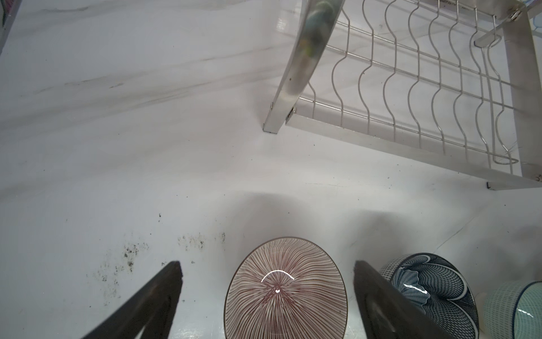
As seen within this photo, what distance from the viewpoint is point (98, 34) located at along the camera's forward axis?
242 mm

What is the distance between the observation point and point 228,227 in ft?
0.75

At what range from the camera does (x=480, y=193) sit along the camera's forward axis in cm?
30.7

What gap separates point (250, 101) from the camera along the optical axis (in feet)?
0.86

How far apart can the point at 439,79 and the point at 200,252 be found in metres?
0.45

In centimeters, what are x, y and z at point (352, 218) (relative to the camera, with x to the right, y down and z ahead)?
(11.4, 6.8, 26.0)

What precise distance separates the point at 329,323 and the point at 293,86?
0.21 m

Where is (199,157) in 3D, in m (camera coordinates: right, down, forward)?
(-0.086, -0.008, 0.237)

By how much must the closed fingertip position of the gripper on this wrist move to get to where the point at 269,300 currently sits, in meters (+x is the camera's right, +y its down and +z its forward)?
(0.002, 0.089, 0.116)

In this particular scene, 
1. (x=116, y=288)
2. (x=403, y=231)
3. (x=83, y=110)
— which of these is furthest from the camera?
(x=403, y=231)

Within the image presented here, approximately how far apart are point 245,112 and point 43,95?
23.0cm

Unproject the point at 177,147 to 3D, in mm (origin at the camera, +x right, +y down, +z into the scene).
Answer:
(-112, -20, 235)

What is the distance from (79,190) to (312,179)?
271 millimetres

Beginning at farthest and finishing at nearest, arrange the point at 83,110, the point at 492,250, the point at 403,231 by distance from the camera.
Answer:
the point at 492,250
the point at 403,231
the point at 83,110

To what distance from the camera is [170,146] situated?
233 millimetres

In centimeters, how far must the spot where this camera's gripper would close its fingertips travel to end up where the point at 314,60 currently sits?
13.4

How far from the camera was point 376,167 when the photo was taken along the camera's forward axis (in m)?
0.28

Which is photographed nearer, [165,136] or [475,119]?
[165,136]

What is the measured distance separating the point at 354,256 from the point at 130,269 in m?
0.27

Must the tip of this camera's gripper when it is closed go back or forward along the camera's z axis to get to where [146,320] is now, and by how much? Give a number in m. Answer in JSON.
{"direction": "back", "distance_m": 0.025}

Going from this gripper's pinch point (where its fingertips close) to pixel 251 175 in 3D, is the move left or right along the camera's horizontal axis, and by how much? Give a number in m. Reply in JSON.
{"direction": "left", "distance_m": 0.020}

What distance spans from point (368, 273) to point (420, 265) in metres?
0.22

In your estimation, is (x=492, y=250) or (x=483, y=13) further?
(x=483, y=13)

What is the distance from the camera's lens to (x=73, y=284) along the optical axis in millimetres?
192

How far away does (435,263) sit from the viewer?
21.7 cm

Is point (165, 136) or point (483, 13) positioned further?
point (483, 13)

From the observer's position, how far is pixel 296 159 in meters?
0.26
